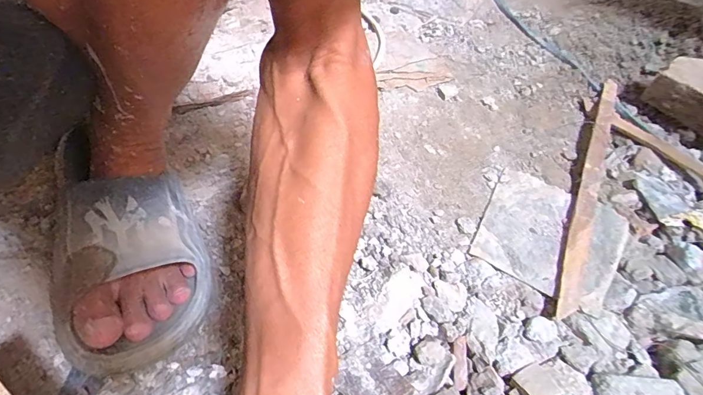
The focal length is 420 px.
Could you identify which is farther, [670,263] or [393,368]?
[670,263]

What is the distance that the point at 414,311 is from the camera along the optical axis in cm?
39.8

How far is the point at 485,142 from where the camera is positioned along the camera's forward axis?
58.2 cm

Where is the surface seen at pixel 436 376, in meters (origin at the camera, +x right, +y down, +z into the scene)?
(0.073, 0.154, 0.360)

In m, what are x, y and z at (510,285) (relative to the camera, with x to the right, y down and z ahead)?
(0.163, 0.091, 0.433)

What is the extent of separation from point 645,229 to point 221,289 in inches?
19.38

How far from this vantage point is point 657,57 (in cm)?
71.3

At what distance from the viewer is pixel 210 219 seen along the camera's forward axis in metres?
0.441

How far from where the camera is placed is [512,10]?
85.8cm

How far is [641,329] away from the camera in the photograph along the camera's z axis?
42.4 centimetres

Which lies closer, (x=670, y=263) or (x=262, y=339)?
(x=262, y=339)

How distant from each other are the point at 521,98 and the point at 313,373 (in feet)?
1.910

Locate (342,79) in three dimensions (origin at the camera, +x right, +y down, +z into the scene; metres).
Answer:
(-0.005, -0.070, 0.245)

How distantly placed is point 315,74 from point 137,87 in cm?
11.1

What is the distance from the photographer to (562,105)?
2.175 feet

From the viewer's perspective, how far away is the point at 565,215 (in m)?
0.493

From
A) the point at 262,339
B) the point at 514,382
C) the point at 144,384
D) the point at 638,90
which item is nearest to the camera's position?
the point at 262,339

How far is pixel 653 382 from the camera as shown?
37.3 cm

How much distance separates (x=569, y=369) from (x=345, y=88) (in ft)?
1.061

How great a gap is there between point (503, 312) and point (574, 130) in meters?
0.350

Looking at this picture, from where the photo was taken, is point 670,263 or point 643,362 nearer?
point 643,362

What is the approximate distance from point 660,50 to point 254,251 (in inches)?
32.31

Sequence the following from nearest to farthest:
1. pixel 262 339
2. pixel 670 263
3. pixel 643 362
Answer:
1. pixel 262 339
2. pixel 643 362
3. pixel 670 263
